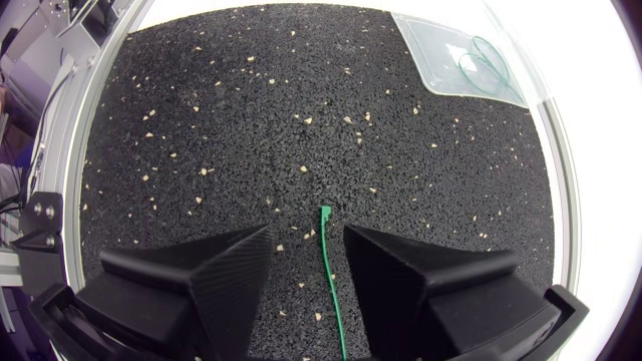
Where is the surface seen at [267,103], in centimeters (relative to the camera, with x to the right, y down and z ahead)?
(-3.6, -5.4, 18.0)

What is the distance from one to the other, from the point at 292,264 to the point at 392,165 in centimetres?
10.8

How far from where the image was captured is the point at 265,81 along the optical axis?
186mm

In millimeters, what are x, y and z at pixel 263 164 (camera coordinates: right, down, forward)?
(-36, -3, 167)

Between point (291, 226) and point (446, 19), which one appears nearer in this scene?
point (291, 226)

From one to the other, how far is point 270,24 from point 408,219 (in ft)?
0.761

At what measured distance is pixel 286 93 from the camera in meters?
0.184

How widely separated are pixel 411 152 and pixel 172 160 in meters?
0.199

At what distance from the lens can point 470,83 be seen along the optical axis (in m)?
0.210

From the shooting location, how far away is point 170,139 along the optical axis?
165 mm

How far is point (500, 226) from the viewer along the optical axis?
0.170 meters

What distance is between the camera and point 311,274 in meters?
0.149

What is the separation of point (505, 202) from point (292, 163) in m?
0.226

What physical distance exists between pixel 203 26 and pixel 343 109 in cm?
18.9

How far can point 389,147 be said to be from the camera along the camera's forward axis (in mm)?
179

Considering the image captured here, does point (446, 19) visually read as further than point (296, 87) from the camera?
Yes

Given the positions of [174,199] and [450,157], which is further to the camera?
[450,157]

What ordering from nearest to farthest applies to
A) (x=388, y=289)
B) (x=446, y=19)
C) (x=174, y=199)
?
(x=388, y=289) < (x=174, y=199) < (x=446, y=19)

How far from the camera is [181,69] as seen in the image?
0.603 ft

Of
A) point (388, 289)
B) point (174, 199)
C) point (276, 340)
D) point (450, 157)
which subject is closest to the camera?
point (388, 289)

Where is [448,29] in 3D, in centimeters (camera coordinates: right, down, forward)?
(19.7, -20.0, 23.7)

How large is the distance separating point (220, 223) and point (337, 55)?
18.1 centimetres

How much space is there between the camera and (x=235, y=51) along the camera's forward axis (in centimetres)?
19.3
